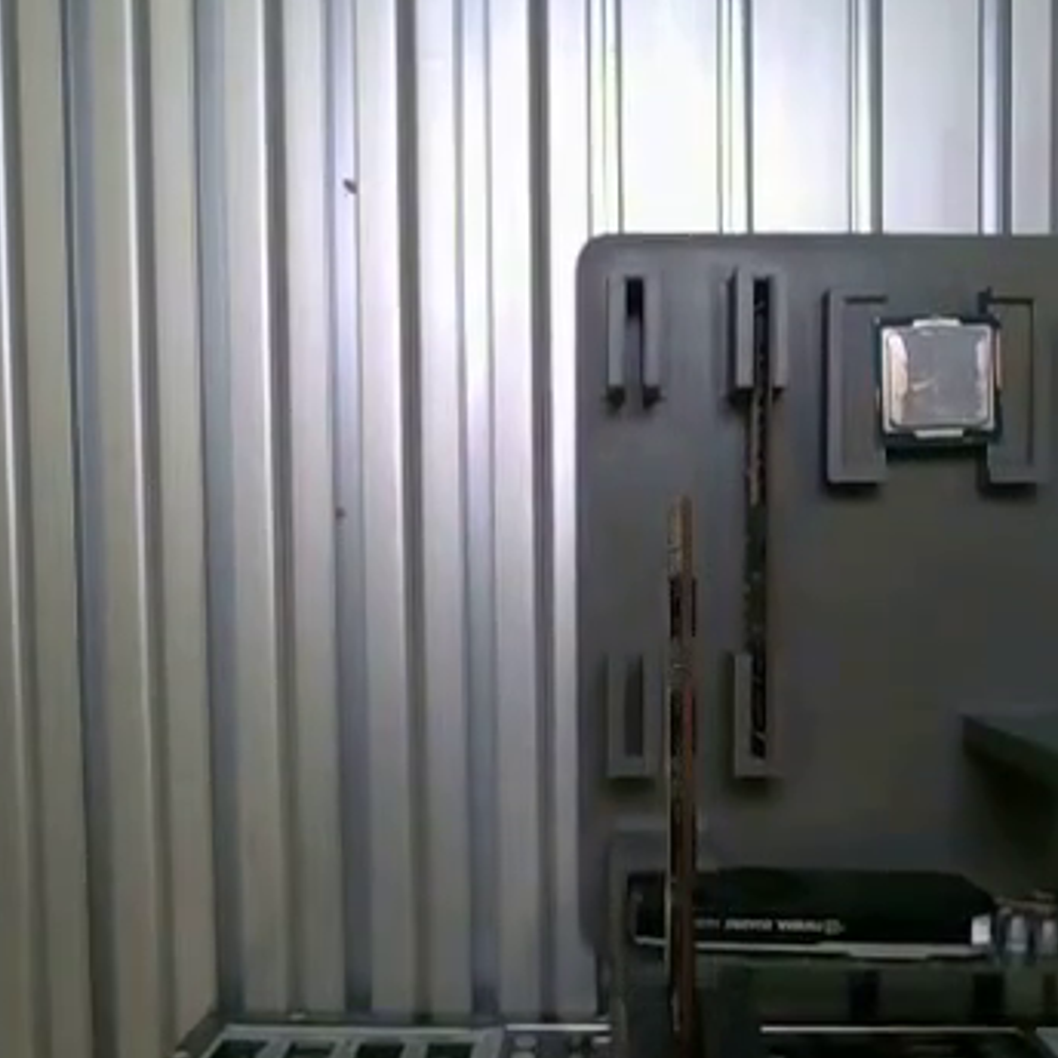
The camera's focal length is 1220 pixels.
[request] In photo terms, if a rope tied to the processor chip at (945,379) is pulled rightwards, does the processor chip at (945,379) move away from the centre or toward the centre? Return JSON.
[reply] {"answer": "away from the centre"}
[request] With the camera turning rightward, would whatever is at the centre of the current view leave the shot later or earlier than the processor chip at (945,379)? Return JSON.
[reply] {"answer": "earlier"}
